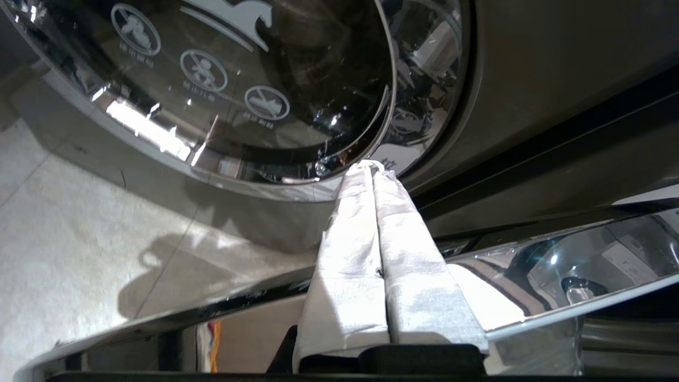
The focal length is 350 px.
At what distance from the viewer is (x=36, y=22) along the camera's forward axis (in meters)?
0.410

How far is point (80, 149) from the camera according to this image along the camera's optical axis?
2.391 ft

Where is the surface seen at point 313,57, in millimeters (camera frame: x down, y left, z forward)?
(-149, 24, 363)

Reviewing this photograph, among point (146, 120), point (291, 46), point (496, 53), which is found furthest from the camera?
point (146, 120)

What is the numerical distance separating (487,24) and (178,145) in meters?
0.472

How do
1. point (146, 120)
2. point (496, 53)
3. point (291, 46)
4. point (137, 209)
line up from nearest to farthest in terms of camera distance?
point (496, 53) < point (291, 46) < point (146, 120) < point (137, 209)

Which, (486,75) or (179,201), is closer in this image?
(486,75)

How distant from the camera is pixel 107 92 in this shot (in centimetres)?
50.3

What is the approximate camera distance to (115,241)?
815 mm

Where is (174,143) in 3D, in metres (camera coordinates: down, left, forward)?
(-0.089, 0.259, 0.553)

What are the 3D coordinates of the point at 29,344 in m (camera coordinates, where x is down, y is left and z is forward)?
(0.293, 0.619, 0.706)

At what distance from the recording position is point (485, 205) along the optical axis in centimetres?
50.4

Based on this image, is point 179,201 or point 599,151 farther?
point 179,201

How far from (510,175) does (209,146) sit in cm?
45.2

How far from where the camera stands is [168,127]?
543 mm

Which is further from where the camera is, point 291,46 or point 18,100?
point 18,100

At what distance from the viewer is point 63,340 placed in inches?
28.45

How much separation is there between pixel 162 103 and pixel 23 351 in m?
0.603

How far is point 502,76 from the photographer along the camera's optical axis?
0.313m

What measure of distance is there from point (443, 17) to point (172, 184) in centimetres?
64.5

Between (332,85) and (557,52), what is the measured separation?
0.217m

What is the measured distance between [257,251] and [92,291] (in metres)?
0.372

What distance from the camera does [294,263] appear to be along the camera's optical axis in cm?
95.3
